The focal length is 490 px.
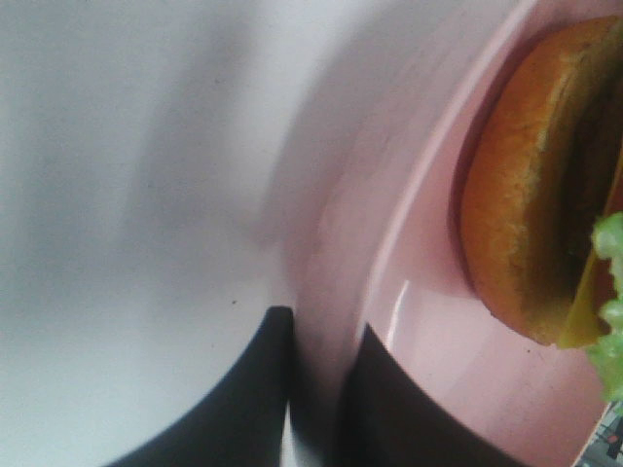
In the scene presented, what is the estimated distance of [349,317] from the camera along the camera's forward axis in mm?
86

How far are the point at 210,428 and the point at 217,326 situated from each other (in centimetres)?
7.3

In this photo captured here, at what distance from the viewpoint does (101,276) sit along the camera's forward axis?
0.382 feet

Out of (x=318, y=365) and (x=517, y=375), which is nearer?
(x=318, y=365)

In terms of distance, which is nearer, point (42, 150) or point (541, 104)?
point (42, 150)

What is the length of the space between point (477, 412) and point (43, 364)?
14.1 centimetres

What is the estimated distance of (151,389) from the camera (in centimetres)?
13.4

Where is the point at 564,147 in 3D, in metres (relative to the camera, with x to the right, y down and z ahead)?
(0.064, -0.018, 0.126)

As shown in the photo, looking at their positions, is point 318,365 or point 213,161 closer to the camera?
point 318,365

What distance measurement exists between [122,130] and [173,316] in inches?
2.00

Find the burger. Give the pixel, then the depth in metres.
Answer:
[531, 186], 0.125 metres

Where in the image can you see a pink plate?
[389,195]

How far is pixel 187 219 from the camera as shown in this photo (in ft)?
0.411

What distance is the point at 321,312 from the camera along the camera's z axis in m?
0.091

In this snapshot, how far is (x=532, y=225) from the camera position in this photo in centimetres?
12.7

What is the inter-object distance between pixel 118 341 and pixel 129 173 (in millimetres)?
44

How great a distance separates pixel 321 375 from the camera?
0.091m

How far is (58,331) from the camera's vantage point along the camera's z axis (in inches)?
4.51

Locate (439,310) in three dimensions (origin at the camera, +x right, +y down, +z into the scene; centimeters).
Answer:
(4.1, 3.0, 15.6)
